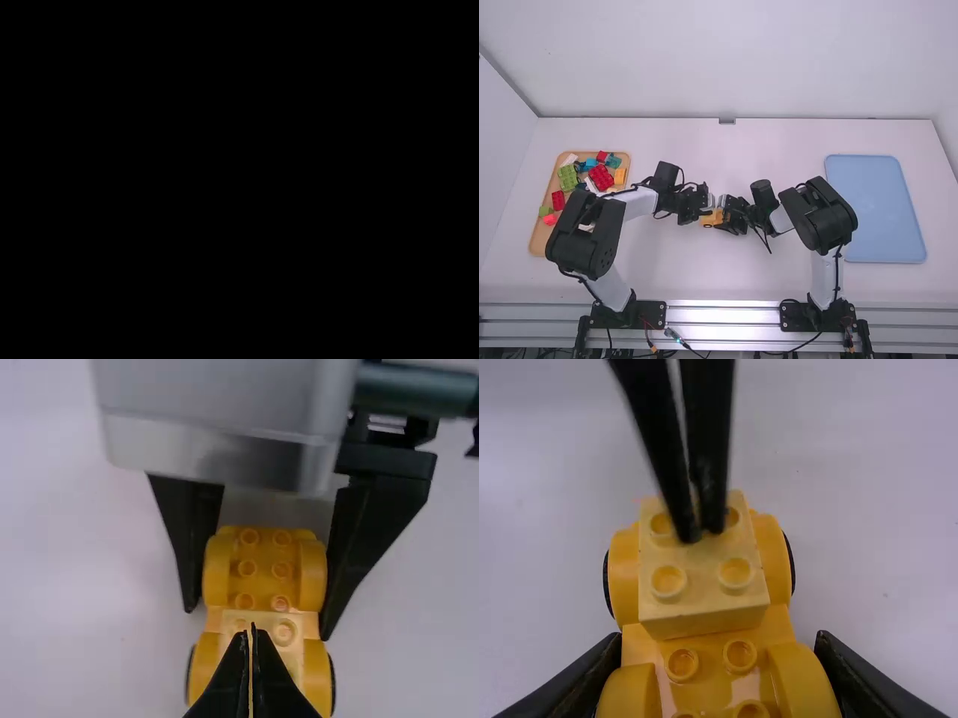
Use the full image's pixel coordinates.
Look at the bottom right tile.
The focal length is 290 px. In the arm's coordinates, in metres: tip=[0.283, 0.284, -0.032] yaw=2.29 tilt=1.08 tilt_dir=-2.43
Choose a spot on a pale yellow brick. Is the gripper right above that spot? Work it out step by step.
Pale yellow brick: pixel (701, 577)
Spot straight below the gripper: (721, 649)
Error right in the picture ≈ -0.005 m
Error up in the picture ≈ 0.008 m
Picture right, in the arm's axes = (cos(yaw), sin(yaw)) = (cos(2.29), sin(2.29)) = (-0.659, 0.752)
Picture up, in the arm's axes = (-sin(yaw), cos(yaw)) = (-0.752, -0.659)
Move = error right · picture right + error up · picture up = -0.005 · (-0.659, 0.752) + 0.008 · (-0.752, -0.659) = (-0.003, -0.009) m
Goal = tip + move = (0.283, 0.284) + (-0.003, -0.009) = (0.280, 0.275) m
Length of the move = √((-0.003)² + (-0.009)²) = 0.009 m
Lined up (within 0.02 m)? 0.009 < 0.02, so yes
